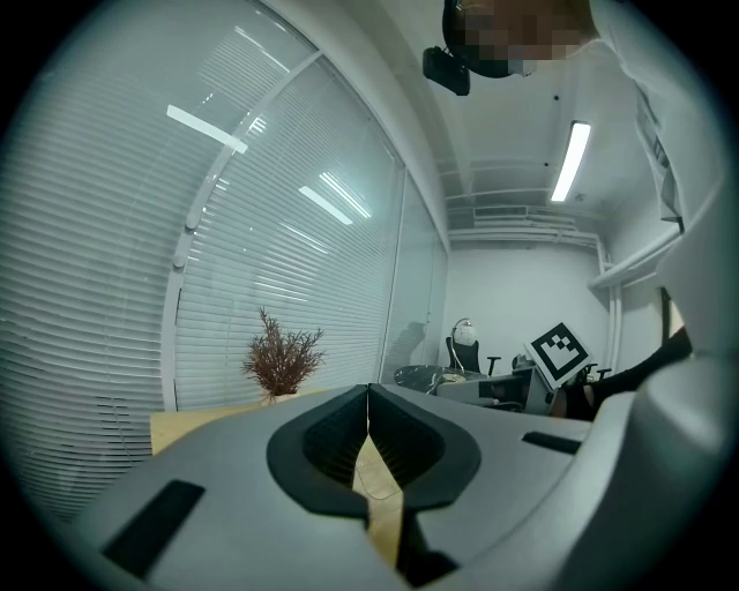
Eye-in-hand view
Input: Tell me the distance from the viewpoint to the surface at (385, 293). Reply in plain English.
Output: The camera is separated from the surface at (385, 293) by 1141 mm.
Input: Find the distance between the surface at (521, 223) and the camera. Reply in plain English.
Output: Measured from the camera, the surface at (521, 223) is 2087 mm away.
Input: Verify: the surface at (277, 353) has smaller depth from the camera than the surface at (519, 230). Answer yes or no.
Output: yes
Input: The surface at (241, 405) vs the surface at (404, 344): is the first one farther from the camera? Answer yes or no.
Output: no
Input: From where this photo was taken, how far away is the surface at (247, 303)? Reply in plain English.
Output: The distance between the lens and the surface at (247, 303) is 463 mm.
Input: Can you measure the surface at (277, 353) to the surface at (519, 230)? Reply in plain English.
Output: The real-world distance between the surface at (277, 353) and the surface at (519, 230) is approximately 3303 mm.
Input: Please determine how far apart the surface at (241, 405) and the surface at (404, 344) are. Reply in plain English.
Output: The 3D distance between the surface at (241, 405) and the surface at (404, 344) comes to 1260 mm.
